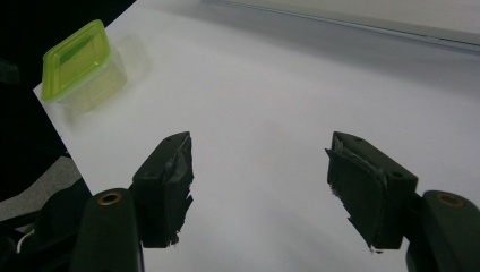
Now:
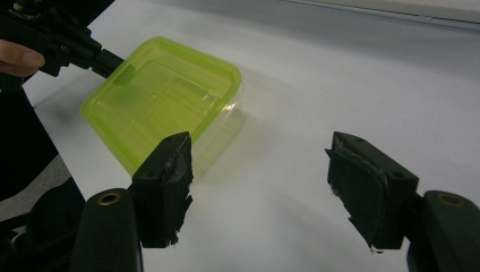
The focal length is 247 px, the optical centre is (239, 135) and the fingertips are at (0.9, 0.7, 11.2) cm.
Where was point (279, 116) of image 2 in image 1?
[278, 120]
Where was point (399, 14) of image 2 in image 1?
[405, 33]
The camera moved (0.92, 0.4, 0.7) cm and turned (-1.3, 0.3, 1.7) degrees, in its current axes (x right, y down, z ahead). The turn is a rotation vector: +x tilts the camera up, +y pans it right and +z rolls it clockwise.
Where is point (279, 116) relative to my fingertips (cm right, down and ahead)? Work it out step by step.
Same point in image 1: (278, 120)
Lens distortion: small
Without the rotation = (278, 120) rotated by (1.3, -0.3, -1.7) degrees = (276, 113)
Disparity in x = 276 - 279 = -3 px, too small to triangulate
Estimated depth ≈ 21.2 cm
Right of the camera = (x - centre x) · depth / focal length = (279 - 239) · 21.2 / 247 = 3.4 cm
Down from the camera = (y - centre y) · depth / focal length = (116 - 135) · 21.2 / 247 = -1.6 cm
Offset = (right, down, depth) - fingertips = (3.4, -1.6, 21.2) - (0.9, 0.7, 11.2) = (2.5, -2.3, 10.0) cm
Between the fingers? no
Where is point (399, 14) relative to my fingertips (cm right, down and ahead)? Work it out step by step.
Same point in image 1: (405, 33)
Lens distortion: small
Without the rotation = (405, 33) rotated by (1.3, -0.3, -1.7) degrees = (402, 22)
Disparity in y = 22 - 14 = 8 px, too small to triangulate
Estimated depth ≈ 20.7 cm
Right of the camera ≈ 13.5 cm
Down from the camera ≈ -10.3 cm
Offset = (right, down, depth) - fingertips = (13.5, -10.3, 20.7) - (0.9, 0.7, 11.2) = (12.6, -11.0, 9.5) cm
Between the fingers? no
